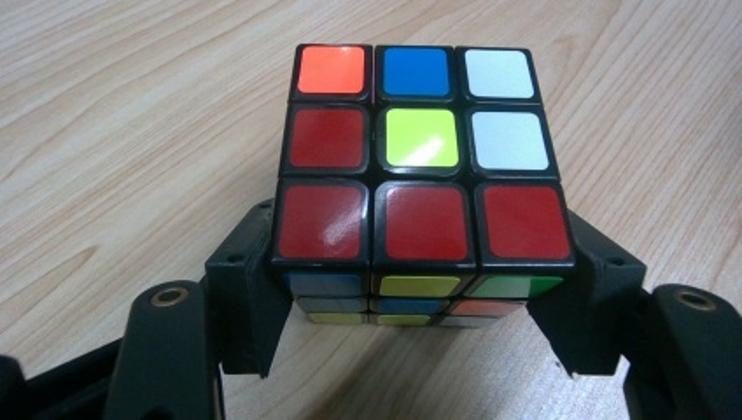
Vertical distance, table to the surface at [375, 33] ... 0 centimeters.
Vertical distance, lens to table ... 12 centimeters.
